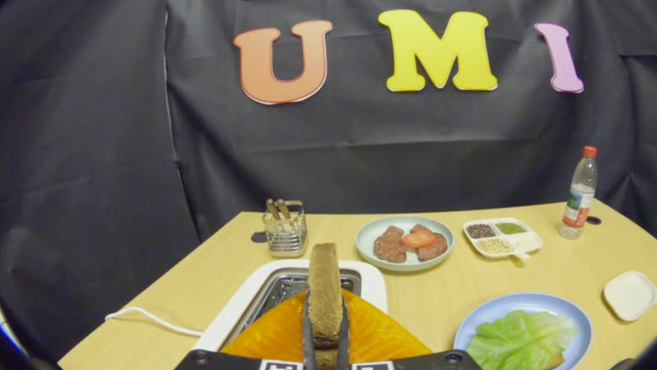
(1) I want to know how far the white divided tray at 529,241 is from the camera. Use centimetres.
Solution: 42.3cm.
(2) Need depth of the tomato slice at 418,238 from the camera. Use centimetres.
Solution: 50.7cm.
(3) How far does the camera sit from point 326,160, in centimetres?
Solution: 79.0cm.
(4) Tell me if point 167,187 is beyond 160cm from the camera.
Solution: No.
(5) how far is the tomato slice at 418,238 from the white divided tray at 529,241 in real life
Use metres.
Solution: 0.255m.
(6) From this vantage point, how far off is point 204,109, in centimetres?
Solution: 73.6cm.
